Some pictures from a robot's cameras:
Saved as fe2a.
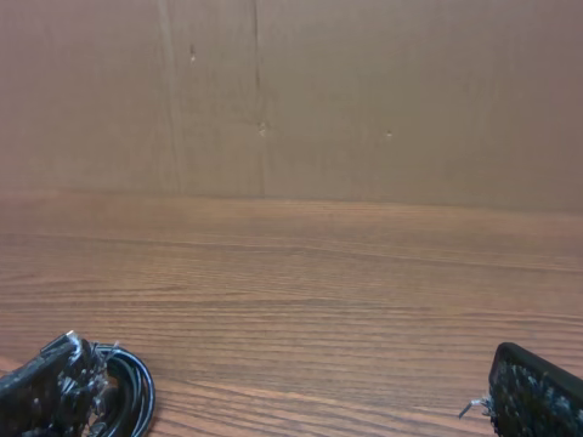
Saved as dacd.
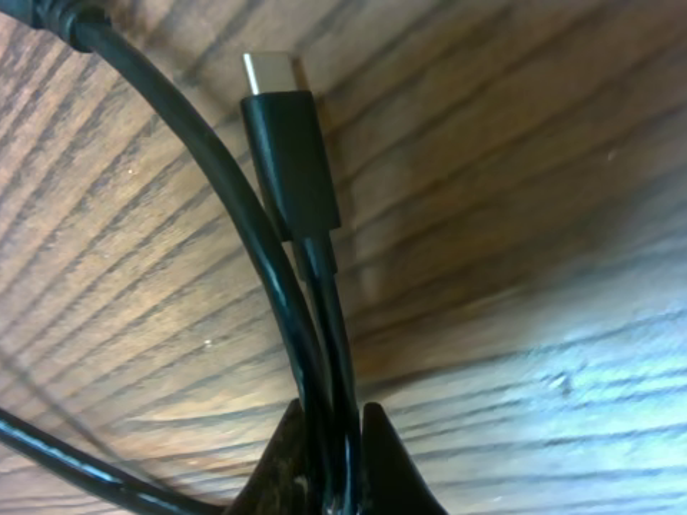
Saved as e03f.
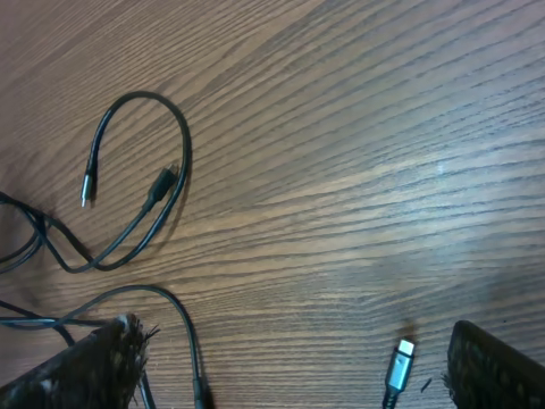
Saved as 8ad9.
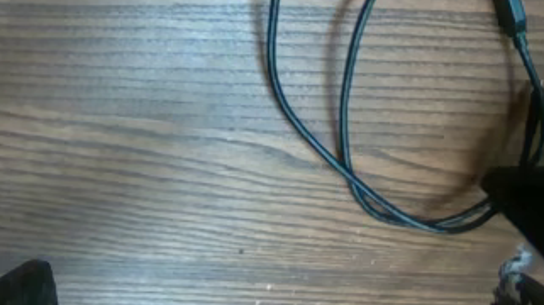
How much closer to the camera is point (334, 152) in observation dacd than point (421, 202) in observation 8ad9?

0.253 m

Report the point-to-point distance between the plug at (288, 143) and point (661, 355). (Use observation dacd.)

0.074 m

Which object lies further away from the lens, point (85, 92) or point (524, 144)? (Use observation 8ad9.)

Point (524, 144)

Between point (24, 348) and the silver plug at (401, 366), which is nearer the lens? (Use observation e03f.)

The silver plug at (401, 366)

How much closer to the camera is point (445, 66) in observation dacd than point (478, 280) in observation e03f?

0.113 m

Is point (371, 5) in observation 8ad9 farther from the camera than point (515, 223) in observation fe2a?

No

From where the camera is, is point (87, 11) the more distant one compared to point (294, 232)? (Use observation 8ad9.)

No

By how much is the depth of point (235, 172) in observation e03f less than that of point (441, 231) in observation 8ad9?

0.072 m

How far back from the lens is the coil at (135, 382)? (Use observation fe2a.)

0.293 m

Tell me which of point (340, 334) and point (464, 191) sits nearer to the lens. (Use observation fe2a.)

Point (340, 334)

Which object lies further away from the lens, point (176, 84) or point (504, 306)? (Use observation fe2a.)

Point (176, 84)

